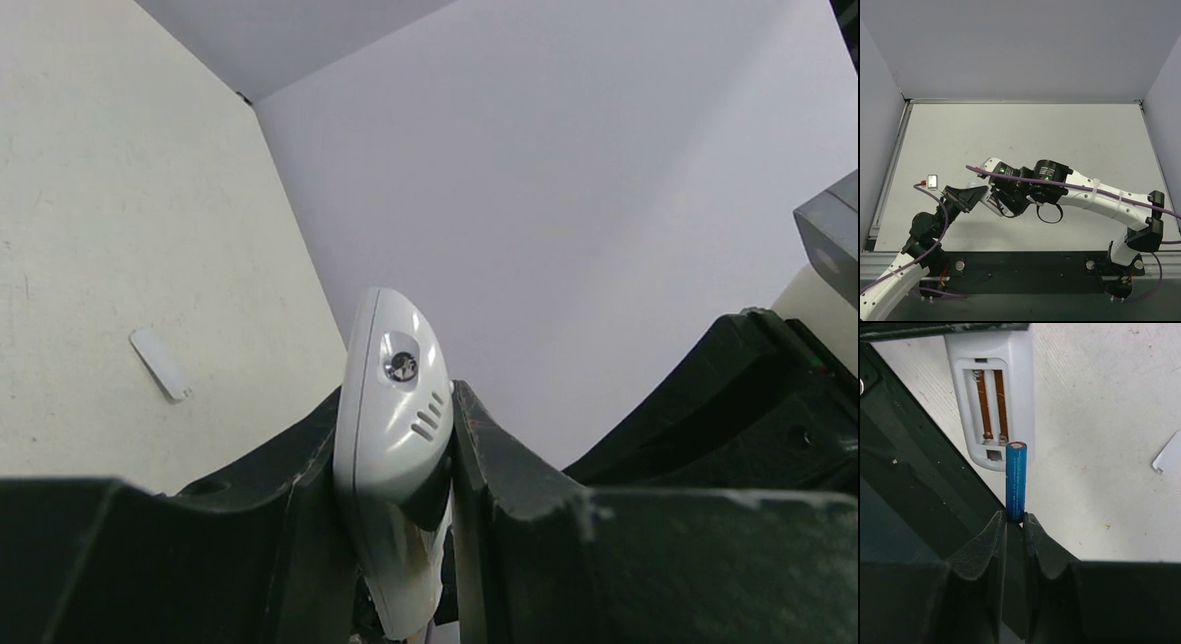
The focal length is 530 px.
| the remote control at (387,403) z-depth | 9.3 cm. |
| viewer distance to the spot at (458,113) | 89.5 cm. |
| estimated depth of the spot at (208,279) | 53.0 cm. |
| camera-to-spot at (330,554) distance | 9.1 cm. |
| lens-to-spot at (765,49) distance | 81.1 cm. |
| the spot at (839,39) depth estimate | 79.4 cm. |
